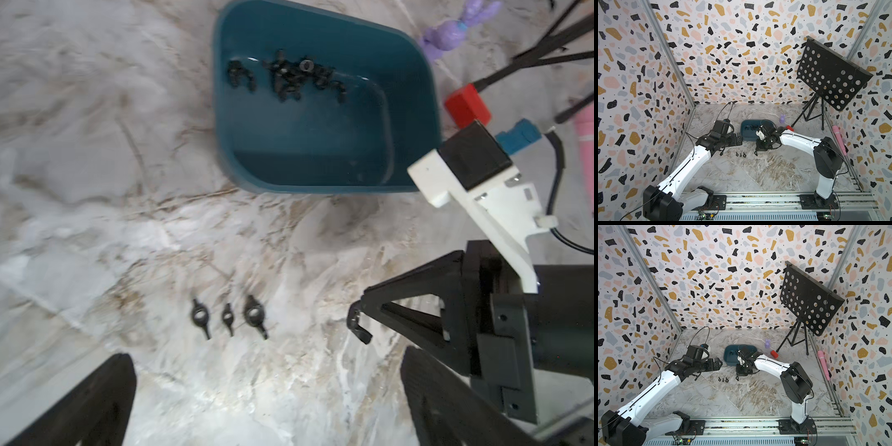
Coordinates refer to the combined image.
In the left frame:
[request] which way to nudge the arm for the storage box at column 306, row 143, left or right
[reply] Right
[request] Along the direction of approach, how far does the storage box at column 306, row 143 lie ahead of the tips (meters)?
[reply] 0.245 m
